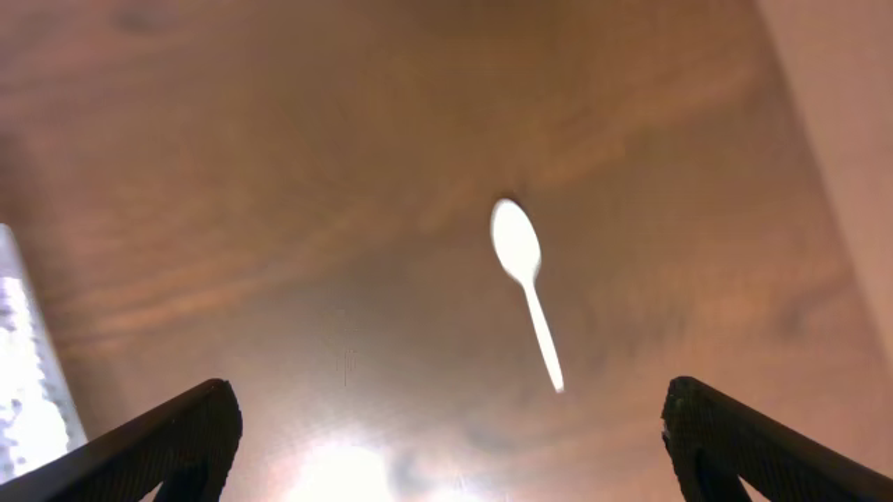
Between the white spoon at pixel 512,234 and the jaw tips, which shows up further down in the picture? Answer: In the picture, the jaw tips appear further down.
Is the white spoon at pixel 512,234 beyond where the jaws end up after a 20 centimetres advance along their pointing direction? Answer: Yep.
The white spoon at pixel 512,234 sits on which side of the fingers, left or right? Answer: Right.
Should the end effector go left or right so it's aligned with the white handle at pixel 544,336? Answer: Right, no doubt.
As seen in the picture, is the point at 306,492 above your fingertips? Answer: Nope.
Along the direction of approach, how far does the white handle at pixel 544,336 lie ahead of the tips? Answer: Roughly 27.2 centimetres.
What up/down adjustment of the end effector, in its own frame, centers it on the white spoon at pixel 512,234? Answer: Move the gripper 8.7 centimetres down.
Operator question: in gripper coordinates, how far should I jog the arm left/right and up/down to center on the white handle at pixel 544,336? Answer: You'd move 9.2 centimetres right and 17.4 centimetres down.
